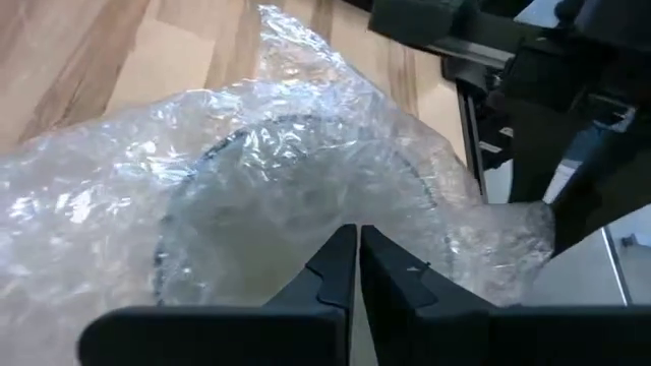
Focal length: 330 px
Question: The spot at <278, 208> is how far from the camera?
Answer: Roughly 135 mm.

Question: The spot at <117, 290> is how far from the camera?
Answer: Roughly 144 mm.

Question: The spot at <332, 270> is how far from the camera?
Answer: Roughly 72 mm.

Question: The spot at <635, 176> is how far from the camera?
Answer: Roughly 118 mm.

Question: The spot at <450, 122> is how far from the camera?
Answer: Roughly 299 mm.

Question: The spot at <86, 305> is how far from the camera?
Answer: Roughly 139 mm.

